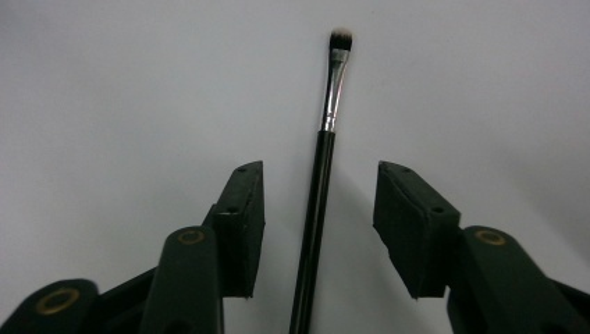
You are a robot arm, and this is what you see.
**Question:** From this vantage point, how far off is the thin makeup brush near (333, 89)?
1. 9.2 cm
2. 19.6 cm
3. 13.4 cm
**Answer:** 3. 13.4 cm

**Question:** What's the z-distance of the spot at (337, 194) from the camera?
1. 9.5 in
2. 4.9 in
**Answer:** 2. 4.9 in

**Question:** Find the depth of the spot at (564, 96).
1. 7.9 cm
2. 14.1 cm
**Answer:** 2. 14.1 cm

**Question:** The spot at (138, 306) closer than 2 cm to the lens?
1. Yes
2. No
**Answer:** 2. No

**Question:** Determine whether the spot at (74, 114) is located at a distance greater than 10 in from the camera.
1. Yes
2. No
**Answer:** 2. No

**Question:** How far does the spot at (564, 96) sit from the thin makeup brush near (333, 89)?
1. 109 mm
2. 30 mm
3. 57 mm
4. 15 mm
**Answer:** 1. 109 mm

